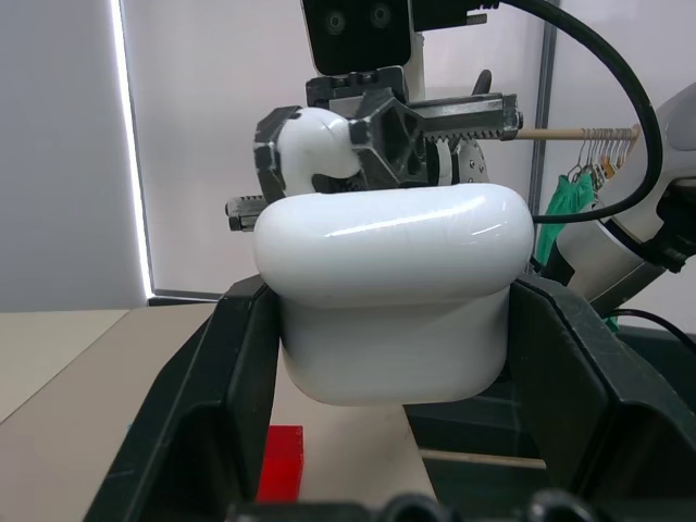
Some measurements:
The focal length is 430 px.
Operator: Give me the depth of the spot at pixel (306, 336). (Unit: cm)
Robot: 9.1 cm
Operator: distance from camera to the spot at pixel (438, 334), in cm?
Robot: 8.9 cm
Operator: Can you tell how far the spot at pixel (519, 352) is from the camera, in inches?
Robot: 3.4 in
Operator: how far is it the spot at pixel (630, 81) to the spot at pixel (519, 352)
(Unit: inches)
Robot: 5.8 in
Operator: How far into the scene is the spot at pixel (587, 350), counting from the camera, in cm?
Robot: 6.4 cm
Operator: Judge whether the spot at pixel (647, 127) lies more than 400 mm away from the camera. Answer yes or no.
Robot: no
